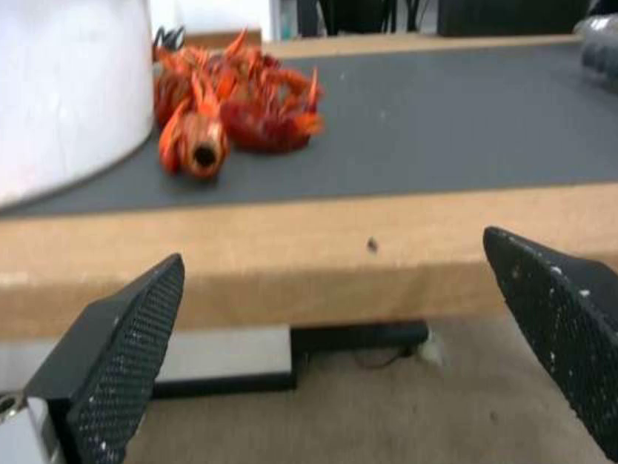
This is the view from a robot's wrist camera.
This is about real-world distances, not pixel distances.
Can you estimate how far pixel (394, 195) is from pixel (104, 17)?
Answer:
172 mm or so.
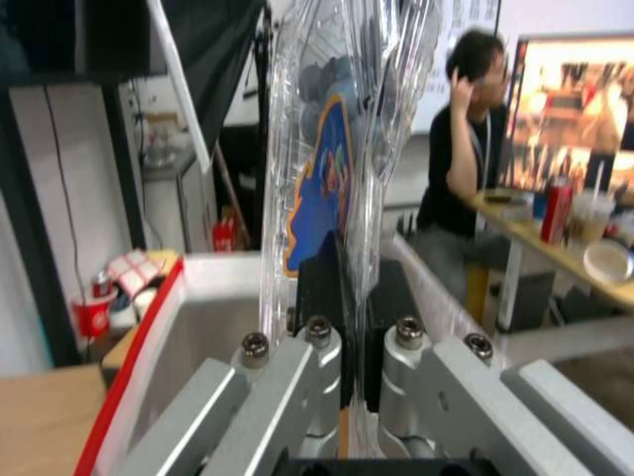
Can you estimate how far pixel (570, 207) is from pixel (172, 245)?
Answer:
1726 mm or so.
